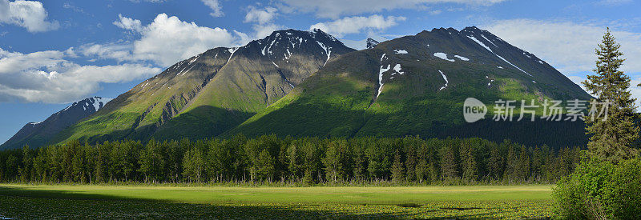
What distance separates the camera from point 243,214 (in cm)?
5238

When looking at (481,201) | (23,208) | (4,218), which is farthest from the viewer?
(481,201)

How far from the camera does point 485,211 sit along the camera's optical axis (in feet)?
184

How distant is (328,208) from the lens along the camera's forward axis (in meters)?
60.7

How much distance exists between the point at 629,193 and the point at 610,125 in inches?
741

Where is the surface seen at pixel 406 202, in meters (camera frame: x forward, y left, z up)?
(71.06, -15.01, -16.19)

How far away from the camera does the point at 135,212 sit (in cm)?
5516

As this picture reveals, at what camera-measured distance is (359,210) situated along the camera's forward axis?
57062 mm

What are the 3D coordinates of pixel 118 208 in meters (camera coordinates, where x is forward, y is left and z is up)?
(61.03, 30.16, -14.75)

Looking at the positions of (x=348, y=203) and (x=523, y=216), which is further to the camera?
(x=348, y=203)

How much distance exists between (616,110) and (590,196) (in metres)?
22.0

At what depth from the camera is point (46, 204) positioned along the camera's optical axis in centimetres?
6650

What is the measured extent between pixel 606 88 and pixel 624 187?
76.3 ft

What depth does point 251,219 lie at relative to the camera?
47250mm

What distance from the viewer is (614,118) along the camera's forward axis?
53.8 meters

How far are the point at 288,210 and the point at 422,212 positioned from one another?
736 inches

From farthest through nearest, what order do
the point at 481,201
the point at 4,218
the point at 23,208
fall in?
the point at 481,201 > the point at 23,208 > the point at 4,218

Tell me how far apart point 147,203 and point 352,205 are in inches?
1373

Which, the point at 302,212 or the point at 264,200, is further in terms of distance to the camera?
the point at 264,200

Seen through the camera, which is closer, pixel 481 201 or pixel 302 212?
pixel 302 212

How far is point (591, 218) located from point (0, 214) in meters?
69.5

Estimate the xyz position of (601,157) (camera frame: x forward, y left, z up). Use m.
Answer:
(53.69, -36.97, -6.22)

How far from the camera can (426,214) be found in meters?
52.0
